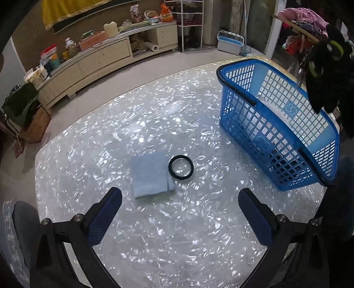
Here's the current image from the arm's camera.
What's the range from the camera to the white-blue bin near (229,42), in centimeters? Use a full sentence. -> Looking through the camera, the white-blue bin near (229,42) is about 132.5 centimeters away.
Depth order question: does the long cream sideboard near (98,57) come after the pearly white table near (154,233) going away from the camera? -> yes
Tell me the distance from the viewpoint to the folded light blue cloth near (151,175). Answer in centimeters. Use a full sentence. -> In camera coordinates, the folded light blue cloth near (151,175) has a depth of 24.4 centimeters.
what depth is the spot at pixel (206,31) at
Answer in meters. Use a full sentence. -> The spot at pixel (206,31) is at a depth of 1.347 meters.
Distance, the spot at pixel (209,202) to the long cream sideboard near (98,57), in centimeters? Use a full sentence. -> The vector from the spot at pixel (209,202) to the long cream sideboard near (98,57) has a length of 149.0 centimeters.
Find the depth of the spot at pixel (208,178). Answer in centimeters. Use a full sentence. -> The spot at pixel (208,178) is at a depth of 24.4 centimeters.
